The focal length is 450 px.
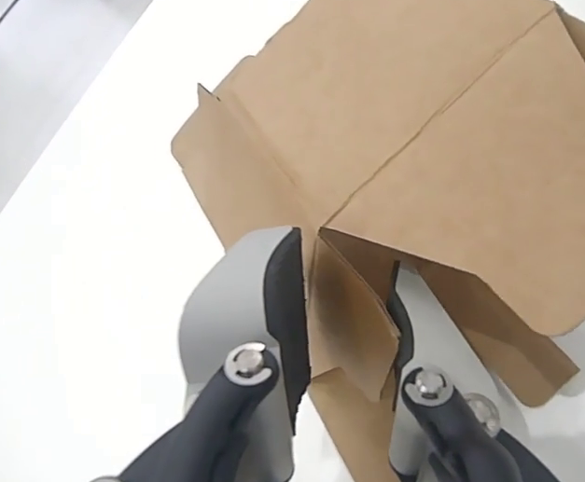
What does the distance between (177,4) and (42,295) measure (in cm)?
24.9

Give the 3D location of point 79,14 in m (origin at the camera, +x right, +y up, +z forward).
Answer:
(-1.140, 1.214, 2.528)

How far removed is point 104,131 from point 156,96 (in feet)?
0.193

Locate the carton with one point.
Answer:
(444,133)

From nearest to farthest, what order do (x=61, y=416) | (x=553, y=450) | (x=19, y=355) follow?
1. (x=553, y=450)
2. (x=61, y=416)
3. (x=19, y=355)

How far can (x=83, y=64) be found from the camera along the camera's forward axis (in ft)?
7.392

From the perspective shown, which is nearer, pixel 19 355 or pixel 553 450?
pixel 553 450

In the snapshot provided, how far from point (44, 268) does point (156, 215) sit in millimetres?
123

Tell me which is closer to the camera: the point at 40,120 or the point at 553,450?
the point at 553,450

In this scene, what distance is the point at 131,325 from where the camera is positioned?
0.855 ft

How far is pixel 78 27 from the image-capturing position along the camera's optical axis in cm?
246.4

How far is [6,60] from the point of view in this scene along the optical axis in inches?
118.36

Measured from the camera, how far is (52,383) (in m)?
0.285

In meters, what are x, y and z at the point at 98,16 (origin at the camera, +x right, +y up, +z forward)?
(-0.972, 1.125, 2.361)

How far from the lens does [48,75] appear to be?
97.76 inches

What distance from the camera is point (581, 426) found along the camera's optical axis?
0.117 meters

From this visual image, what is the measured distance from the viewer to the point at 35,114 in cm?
238.1

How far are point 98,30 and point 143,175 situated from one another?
236.9 cm
